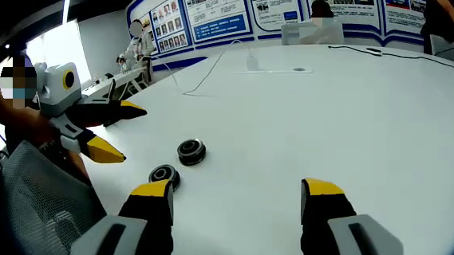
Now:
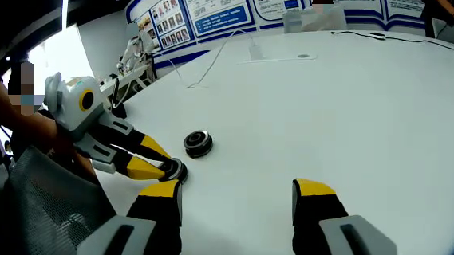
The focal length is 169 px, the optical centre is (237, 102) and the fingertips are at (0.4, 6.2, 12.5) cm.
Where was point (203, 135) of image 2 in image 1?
[197, 143]
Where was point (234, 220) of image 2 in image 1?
[229, 230]
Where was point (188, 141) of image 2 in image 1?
[182, 149]
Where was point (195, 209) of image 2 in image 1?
[187, 217]
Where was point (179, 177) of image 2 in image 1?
[171, 181]
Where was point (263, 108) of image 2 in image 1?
[258, 120]
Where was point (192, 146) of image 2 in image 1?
[186, 154]
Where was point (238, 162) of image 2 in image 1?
[232, 172]
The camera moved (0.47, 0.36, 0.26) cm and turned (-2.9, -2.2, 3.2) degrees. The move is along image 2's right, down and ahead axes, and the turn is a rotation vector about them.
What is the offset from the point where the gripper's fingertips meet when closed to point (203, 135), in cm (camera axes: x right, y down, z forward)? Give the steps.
In image 1: (197, 143)
Lens distortion: small
Corrected for the turn = (197, 143) rotated by (2.9, 2.2, -3.2) degrees = (206, 136)
Parallax in x = 206 - 203 = 3 px, too small to triangulate
Depth by eye ≈ 24.4 cm
Right of the camera = (x - centre x) × depth / focal length = (203 - 237) × 24.4 / 169 = -4.9 cm
Down from the camera = (y - centre y) × depth / focal length = (135 - 102) × 24.4 / 169 = 4.8 cm
From the fingertips = (right, down, depth) - fingertips = (-4.9, 4.8, 24.4) - (0.4, 6.2, 12.5) = (-5.3, -1.4, 11.9) cm
Would the fingertips close on that exact spot? no
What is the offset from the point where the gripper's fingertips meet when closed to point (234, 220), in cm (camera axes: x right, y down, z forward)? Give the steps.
In image 1: (229, 230)
Lens distortion: too large to triangulate
Depth by eye ≈ 13.5 cm
Right of the camera ≈ -0.2 cm
Down from the camera ≈ 11.4 cm
From the fingertips = (right, down, depth) - fingertips = (-0.2, 11.4, 13.5) - (0.4, 6.2, 12.5) = (-0.6, 5.2, 1.0) cm
Would the fingertips close on that exact spot? no
